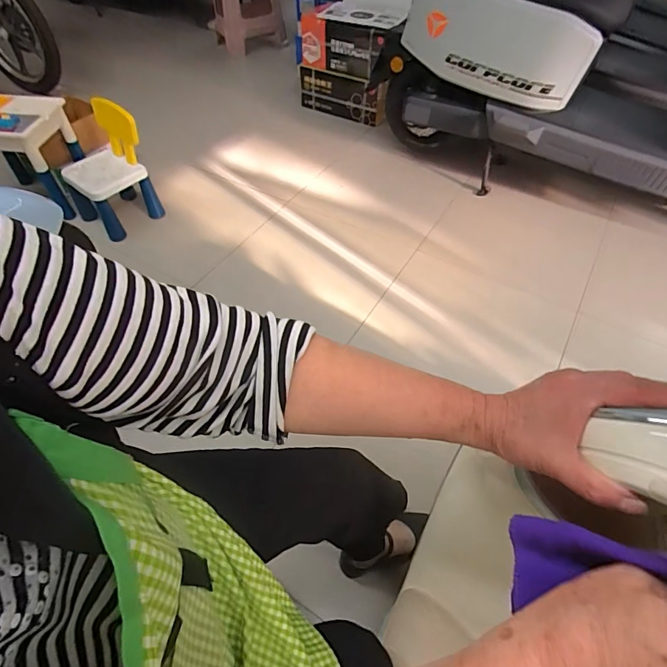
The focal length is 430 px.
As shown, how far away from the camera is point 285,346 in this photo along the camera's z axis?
0.325m

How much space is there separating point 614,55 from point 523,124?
3.097 feet

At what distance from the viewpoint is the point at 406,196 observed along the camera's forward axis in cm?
190.1

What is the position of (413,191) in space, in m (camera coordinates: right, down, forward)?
(0.354, -0.629, 1.911)

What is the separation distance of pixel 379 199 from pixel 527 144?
609 mm

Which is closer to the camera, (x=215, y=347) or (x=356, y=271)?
(x=215, y=347)

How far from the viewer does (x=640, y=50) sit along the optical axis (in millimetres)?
2021

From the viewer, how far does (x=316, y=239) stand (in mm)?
1700

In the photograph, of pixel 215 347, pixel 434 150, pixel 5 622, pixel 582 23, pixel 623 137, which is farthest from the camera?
pixel 434 150

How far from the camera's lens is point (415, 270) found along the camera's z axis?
5.189ft

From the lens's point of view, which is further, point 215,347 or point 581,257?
point 581,257

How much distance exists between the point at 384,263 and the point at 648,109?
1.132m

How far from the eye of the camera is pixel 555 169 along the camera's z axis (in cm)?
172.2

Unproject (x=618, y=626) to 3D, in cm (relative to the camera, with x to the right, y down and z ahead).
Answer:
(13.8, 14.2, 20.9)

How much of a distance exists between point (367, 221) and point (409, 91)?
573mm

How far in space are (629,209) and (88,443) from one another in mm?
2070

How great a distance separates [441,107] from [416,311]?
870 mm

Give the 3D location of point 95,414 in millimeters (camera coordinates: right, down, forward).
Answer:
(-154, 52, 279)

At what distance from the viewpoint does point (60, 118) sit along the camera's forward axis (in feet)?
5.465

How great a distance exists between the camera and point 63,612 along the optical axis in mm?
235

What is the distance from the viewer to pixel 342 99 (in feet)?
7.443

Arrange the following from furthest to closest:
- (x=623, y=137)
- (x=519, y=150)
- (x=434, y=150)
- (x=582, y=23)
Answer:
(x=434, y=150) > (x=519, y=150) > (x=623, y=137) > (x=582, y=23)
